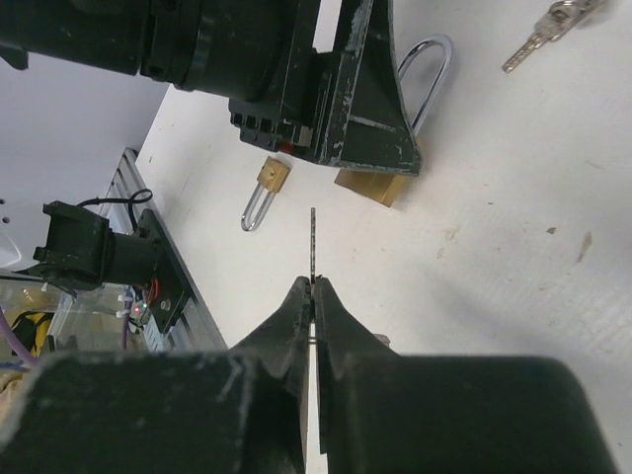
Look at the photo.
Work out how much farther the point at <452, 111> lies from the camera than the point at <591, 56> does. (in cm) Roughly 5.0 centimeters
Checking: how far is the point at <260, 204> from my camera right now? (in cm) Roughly 36.9 centimeters
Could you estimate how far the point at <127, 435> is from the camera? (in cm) Roughly 3.0 centimeters
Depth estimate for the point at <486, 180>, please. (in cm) Roughly 22.0 centimeters
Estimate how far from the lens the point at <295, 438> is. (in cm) Roughly 6.3 centimeters
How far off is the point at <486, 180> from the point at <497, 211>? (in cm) Roughly 2.0 centimeters
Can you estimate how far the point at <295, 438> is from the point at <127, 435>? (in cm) Roughly 3.9 centimeters
